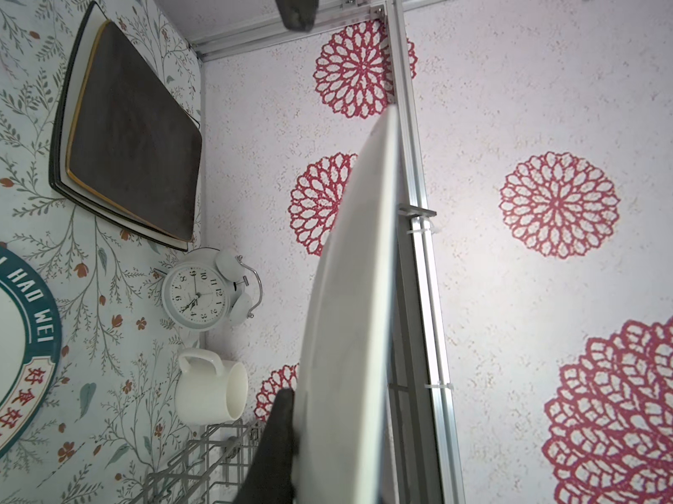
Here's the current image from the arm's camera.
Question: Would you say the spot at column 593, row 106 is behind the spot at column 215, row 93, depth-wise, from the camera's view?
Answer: no

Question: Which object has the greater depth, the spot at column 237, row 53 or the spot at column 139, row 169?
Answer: Of the spot at column 237, row 53 and the spot at column 139, row 169, the more distant from the viewpoint is the spot at column 237, row 53.

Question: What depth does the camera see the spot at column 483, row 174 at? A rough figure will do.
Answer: The depth of the spot at column 483, row 174 is 531 mm.

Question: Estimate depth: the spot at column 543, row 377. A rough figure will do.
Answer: The camera sees the spot at column 543, row 377 at a depth of 480 mm.

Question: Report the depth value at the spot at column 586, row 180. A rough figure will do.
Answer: Looking through the camera, the spot at column 586, row 180 is about 508 mm away.

